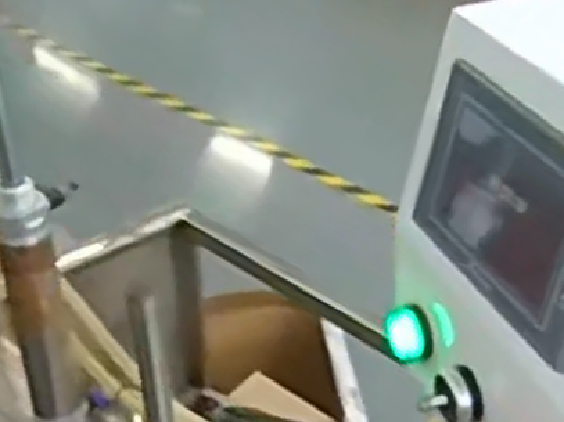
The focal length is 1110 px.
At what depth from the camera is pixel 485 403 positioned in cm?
52.9

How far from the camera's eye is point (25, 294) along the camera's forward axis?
67.9 centimetres

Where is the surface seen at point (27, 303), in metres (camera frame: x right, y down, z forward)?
(-0.155, 0.057, 0.681)

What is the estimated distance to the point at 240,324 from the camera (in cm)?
189.1

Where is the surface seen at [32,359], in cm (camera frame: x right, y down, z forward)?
(-15.8, 9.4, 70.8)

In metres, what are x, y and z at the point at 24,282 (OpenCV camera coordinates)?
(-0.156, 0.044, 0.675)

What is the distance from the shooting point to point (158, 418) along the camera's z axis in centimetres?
62.3

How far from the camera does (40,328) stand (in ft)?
2.29

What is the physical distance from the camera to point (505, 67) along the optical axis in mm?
485

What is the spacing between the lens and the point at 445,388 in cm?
52.8

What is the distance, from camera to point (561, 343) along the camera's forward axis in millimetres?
447

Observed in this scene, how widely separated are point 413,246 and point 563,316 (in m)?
0.14

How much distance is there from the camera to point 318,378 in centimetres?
192.9
